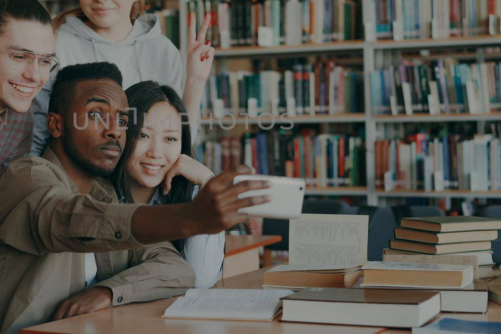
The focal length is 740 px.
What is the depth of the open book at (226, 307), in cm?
148.5
